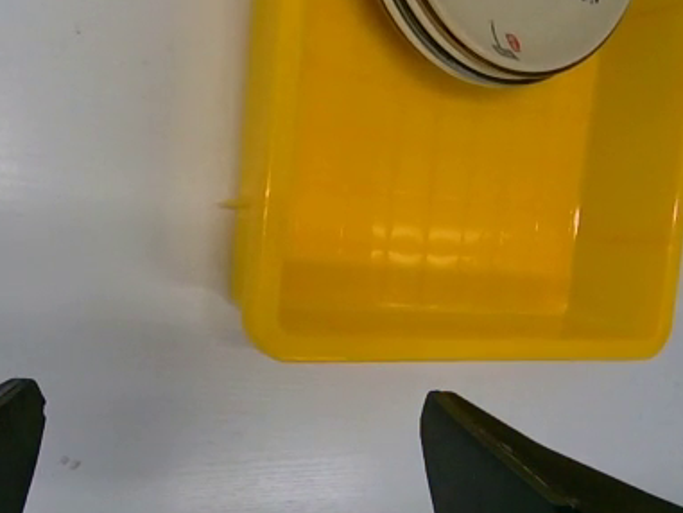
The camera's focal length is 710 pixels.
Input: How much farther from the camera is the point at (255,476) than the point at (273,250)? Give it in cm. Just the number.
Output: 6.6
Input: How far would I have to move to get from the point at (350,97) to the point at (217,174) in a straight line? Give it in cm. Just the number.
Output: 8.0
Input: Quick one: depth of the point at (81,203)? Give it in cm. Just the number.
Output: 29.4
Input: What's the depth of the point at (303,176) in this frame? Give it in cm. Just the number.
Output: 34.6
